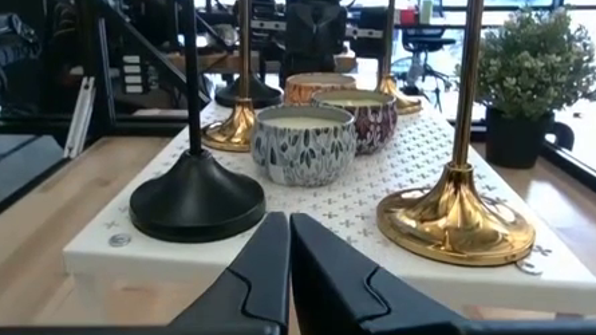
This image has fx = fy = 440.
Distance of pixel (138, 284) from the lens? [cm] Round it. 17
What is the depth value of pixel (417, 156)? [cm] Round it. 29
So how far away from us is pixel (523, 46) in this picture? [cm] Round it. 58
